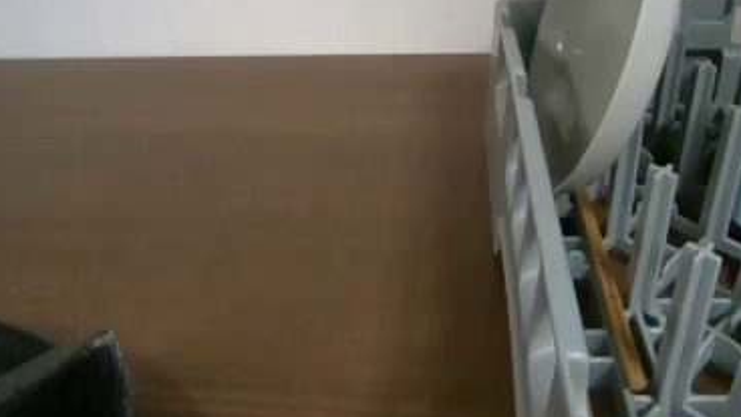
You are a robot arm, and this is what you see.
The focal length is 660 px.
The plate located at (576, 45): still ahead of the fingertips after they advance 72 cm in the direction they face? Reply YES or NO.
NO
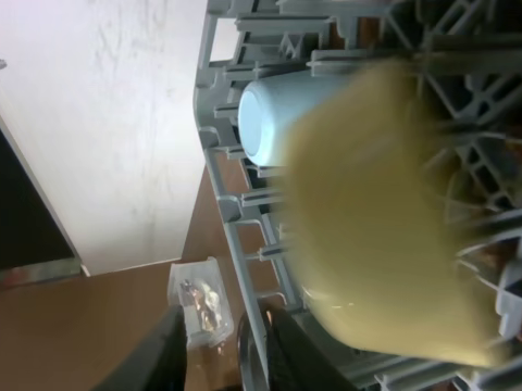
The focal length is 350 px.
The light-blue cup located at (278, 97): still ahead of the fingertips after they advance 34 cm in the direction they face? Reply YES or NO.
NO
